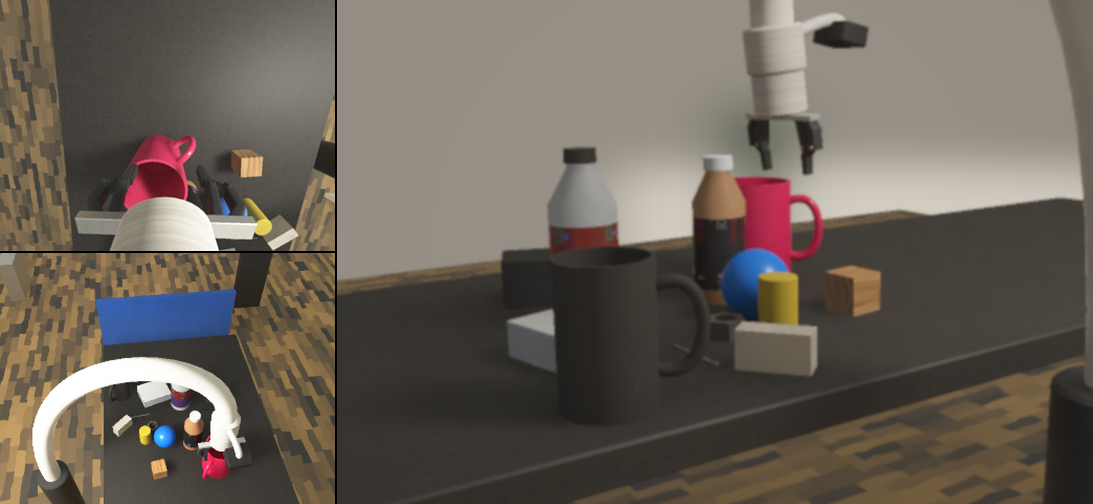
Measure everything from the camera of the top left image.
> Give me the depth of the block @ 246,163. [cm] Answer in JSON.
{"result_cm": 23.6}
> How much further from the camera does the mug @ 159,173 appear to be than the spot at 134,55 (cm)? Answer in JSON.
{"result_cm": 3.9}
> From where the camera stands, is the spot at 197,2 or the spot at 69,169 closer? Answer in JSON.
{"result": "spot at 197,2"}
> Q: distance between the spot at 291,41 and the block @ 246,163 (cm)? Answer in JSON.
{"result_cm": 23.2}
> Say the depth of the cylinder @ 259,217. [cm] Answer in JSON.
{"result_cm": 24.5}
